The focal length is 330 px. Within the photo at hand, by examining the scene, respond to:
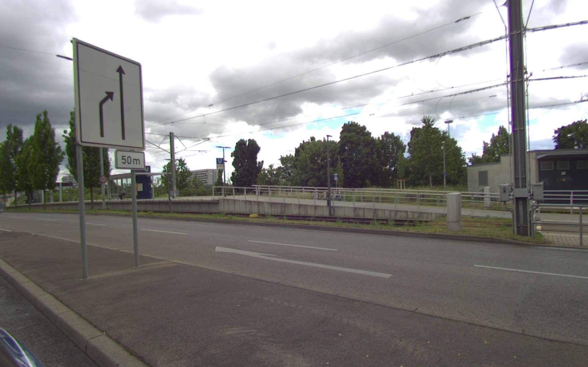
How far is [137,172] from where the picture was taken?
3647 cm

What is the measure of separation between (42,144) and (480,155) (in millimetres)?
45883

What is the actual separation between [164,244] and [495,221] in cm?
1294

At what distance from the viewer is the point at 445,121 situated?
2442 inches

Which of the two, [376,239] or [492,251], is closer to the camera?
[492,251]

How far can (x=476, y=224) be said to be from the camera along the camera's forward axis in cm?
1342

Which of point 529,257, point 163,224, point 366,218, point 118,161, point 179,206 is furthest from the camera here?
point 179,206

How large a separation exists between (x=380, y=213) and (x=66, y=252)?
14.5m

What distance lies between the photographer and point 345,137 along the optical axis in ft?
148

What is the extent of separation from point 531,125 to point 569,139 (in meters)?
43.6

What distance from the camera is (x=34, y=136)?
1483 inches

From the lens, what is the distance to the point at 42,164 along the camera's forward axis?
108 ft

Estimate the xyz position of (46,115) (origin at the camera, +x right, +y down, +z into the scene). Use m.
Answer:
(-25.59, -6.77, 34.06)

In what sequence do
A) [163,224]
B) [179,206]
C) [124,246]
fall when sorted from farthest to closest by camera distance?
[179,206]
[163,224]
[124,246]

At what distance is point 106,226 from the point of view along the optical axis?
1470 centimetres

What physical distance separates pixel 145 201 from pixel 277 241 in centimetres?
2527

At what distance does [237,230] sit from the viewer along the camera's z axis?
1253 centimetres

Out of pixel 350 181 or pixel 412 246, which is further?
pixel 350 181

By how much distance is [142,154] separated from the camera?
6198 millimetres

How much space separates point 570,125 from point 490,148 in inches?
438

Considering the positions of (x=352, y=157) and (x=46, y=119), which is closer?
(x=46, y=119)

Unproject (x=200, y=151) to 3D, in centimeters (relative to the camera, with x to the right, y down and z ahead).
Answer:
(-1001, -333, 3540)

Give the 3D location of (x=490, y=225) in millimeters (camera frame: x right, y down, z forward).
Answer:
(7714, 1594, 13196)
